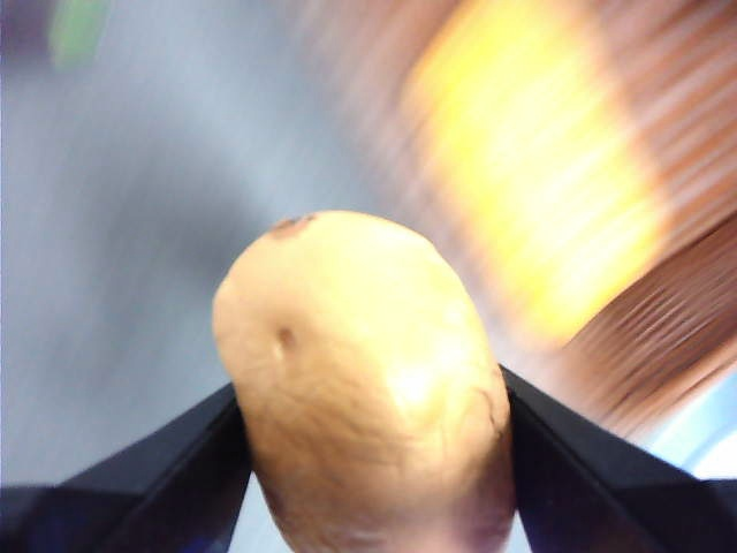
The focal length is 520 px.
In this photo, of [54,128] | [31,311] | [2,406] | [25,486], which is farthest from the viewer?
[54,128]

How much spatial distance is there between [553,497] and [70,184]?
33.3cm

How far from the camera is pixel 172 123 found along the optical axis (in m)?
0.369

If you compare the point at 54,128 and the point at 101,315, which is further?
the point at 54,128

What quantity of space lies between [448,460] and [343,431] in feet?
0.075

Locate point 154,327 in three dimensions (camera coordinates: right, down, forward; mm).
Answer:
(-134, 30, 316)

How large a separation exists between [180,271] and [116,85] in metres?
0.144

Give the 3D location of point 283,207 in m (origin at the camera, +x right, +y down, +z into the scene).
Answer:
(-0.066, -0.049, 0.372)

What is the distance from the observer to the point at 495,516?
0.410 feet

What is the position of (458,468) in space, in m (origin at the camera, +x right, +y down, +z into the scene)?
(0.017, 0.040, 0.110)

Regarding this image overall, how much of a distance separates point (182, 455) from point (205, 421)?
0.011m

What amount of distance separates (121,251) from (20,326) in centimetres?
6.8

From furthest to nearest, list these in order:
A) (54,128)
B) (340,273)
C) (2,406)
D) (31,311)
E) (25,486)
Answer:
(54,128) > (31,311) > (2,406) > (340,273) > (25,486)

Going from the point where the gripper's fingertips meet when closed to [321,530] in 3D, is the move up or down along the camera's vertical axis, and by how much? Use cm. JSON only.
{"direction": "down", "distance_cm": 2.8}

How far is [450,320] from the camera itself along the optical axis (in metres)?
0.111

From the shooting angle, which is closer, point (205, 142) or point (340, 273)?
point (340, 273)

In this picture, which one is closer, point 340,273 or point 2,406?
point 340,273

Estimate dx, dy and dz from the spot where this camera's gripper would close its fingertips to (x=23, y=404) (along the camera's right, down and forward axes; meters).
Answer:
(-0.189, 0.041, 0.148)

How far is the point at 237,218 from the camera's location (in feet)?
1.182

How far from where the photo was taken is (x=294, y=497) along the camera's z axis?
0.115 metres

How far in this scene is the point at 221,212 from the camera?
359 mm

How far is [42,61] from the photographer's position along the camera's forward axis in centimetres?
35.2

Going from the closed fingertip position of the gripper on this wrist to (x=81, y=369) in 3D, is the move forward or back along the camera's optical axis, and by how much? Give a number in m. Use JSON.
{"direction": "forward", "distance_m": 0.163}

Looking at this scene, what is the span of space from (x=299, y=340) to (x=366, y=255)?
2.2cm

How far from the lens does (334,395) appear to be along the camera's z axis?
10.1 cm

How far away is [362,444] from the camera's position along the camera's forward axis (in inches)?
4.00

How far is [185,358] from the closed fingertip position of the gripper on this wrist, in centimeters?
21.7
